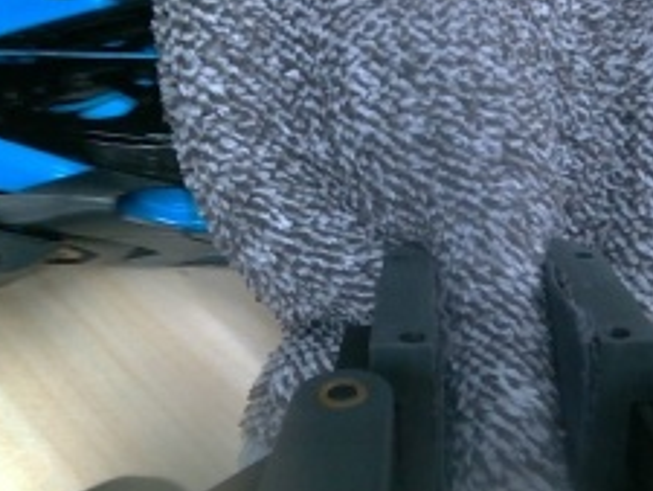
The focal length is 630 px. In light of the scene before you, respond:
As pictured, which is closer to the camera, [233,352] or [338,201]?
[338,201]

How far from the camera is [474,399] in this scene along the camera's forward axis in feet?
0.28

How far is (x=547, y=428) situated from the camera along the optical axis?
82 mm

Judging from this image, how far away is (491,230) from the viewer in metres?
0.09

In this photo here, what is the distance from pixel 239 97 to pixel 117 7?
0.197 ft

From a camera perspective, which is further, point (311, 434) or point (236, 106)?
point (236, 106)

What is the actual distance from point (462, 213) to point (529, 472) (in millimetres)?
38

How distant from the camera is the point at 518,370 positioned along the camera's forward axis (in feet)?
0.28

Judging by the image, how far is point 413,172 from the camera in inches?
3.78

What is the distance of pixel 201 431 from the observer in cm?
13.9

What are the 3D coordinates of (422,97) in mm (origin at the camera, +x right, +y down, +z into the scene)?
(15, -23, 97)

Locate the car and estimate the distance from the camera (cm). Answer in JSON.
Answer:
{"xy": [7, 152], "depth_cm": 13.4}

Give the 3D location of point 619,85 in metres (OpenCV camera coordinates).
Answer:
(0.053, -0.029, 0.107)

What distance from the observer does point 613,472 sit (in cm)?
7.3

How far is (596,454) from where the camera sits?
0.238 ft

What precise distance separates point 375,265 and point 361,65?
31 millimetres

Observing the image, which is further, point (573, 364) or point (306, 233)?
point (306, 233)

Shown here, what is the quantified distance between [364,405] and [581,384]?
2.8cm
